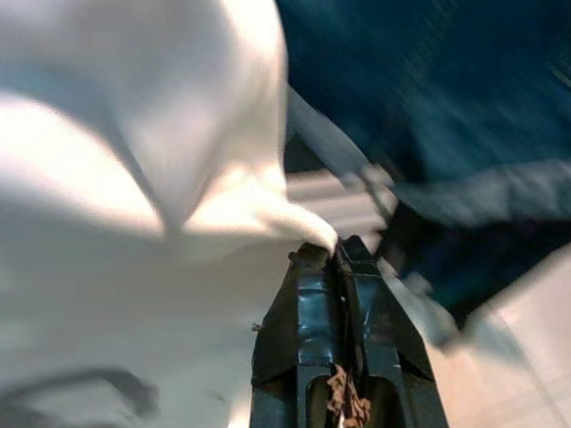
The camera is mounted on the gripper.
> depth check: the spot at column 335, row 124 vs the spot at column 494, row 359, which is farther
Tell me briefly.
Probably the spot at column 494, row 359.
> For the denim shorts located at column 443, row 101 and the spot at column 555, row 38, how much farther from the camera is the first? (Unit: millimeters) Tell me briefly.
46 mm behind.
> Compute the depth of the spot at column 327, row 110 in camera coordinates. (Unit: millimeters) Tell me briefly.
Roughly 340 mm from the viewpoint.
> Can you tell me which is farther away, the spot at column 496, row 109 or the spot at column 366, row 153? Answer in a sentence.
The farther one is the spot at column 366, row 153.
